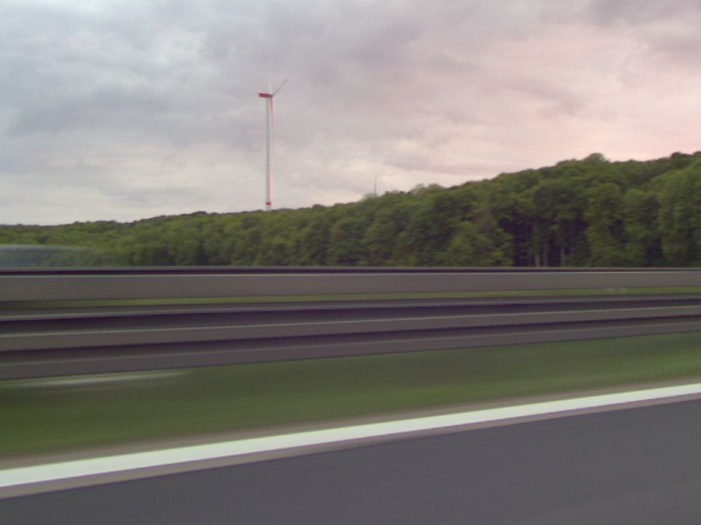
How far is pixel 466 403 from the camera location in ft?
22.6

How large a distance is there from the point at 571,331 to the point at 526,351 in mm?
1142

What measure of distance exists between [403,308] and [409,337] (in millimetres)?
2471

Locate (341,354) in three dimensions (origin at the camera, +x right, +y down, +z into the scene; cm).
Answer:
(-8, 80, 680)

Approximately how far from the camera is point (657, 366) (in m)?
8.57

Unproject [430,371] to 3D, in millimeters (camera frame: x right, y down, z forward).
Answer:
(822, 1062, 7648)

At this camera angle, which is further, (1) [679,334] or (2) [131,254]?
(2) [131,254]

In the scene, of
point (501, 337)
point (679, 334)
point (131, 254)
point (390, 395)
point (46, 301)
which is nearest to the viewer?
point (46, 301)

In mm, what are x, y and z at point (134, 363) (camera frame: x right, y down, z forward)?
(-1658, 749, 5840)

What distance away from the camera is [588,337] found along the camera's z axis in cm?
832

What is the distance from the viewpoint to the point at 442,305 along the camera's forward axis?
10.3m

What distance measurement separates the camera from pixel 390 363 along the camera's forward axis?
26.0ft

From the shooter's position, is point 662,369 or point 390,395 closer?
point 390,395

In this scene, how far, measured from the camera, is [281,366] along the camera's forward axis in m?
7.16

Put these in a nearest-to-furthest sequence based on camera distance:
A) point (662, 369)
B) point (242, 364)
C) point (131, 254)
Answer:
point (242, 364), point (662, 369), point (131, 254)

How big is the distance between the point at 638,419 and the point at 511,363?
1.81 m

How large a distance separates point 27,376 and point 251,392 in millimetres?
1928

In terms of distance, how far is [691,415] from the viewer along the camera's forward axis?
6.64m

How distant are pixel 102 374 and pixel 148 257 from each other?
8.27 m

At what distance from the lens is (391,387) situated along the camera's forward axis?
23.6 feet

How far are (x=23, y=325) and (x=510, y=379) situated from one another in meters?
4.92

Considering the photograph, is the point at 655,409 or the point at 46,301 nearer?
the point at 46,301

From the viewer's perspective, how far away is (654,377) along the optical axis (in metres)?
8.21
